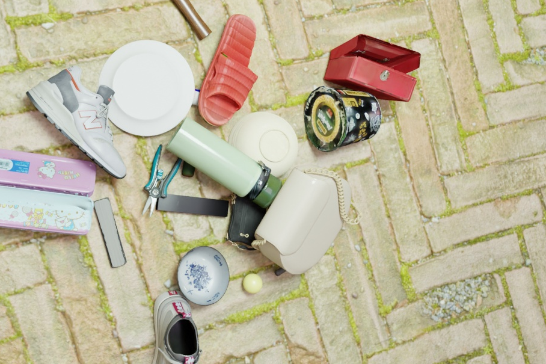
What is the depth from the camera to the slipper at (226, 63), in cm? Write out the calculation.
Edge pixels: (251, 19), (210, 124)
Real size parallel to the image plane ≈ 22.8 cm
Size in pixels = √((251 - 210)² + (124 - 19)²) = 113 px
Focal length ≈ 550 px
Distance = focal length · real size / size in pixels = 550 · 22.8 / 113 = 111.0 cm
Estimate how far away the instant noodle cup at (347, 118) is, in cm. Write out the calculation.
Edge pixels: (304, 118), (381, 118)
Real size parallel to the image plane ≈ 16.3 cm
Size in pixels = 381 - 304 = 77 px
Distance = focal length · real size / size in pixels = 550 · 16.3 / 77 = 116.4 cm
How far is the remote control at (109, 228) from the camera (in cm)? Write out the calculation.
Edge pixels: (100, 199), (119, 267)
Real size parallel to the image plane ≈ 13.7 cm
Size in pixels = √((119 - 100)² + (267 - 199)²) = 71 px
Distance = focal length · real size / size in pixels = 550 · 13.7 / 71 = 106.1 cm
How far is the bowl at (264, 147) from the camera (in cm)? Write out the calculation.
Edge pixels: (236, 121), (294, 163)
Real size parallel to the image plane ≈ 14.6 cm
Size in pixels = √((294 - 236)² + (163 - 121)²) = 72 px
Distance = focal length · real size / size in pixels = 550 · 14.6 / 72 = 111.5 cm
